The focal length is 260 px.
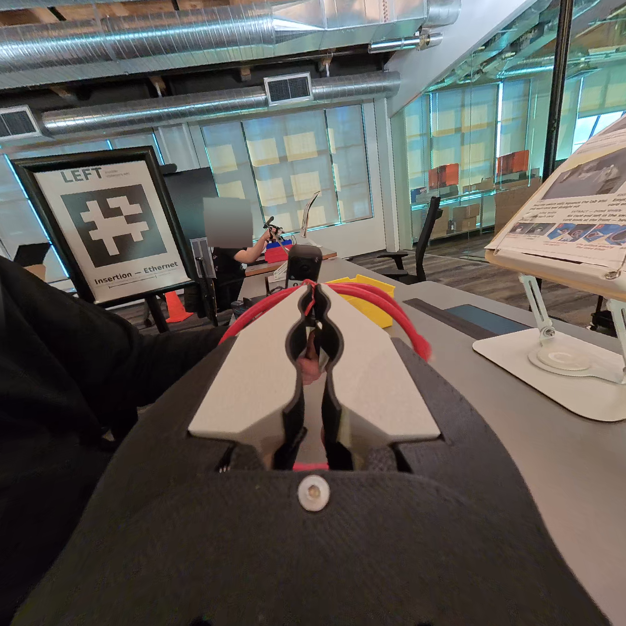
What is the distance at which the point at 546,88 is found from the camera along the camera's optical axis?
183.06 inches

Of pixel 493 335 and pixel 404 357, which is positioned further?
pixel 493 335

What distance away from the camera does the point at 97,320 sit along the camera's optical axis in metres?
0.402

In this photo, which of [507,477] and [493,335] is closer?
[507,477]

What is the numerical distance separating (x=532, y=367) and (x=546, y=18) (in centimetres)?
538.0

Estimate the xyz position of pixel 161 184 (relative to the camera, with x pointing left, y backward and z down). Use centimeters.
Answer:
(34.1, -59.1, -28.9)

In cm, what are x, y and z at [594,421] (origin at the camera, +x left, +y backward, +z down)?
(-34.2, -31.9, 13.2)

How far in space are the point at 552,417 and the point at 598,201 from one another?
0.300 metres

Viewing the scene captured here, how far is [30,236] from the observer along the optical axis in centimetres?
423.8

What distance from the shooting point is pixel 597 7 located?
9.579 ft

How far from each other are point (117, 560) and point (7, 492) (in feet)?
1.092

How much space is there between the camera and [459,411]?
0.070 metres

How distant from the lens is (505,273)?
304.2 cm

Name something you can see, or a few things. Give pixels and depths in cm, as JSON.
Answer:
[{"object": "office chair", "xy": [426, 236], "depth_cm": 153.5}, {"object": "black-and-white marker", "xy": [108, 223], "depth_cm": 57.4}, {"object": "tilted stand", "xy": [559, 355], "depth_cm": 42.5}, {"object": "vent grille", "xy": [288, 88], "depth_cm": 384.8}]

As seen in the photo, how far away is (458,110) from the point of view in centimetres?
487.7

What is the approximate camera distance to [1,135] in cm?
338.7

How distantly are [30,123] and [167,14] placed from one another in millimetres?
2560

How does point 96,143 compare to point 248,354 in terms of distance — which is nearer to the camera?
point 248,354
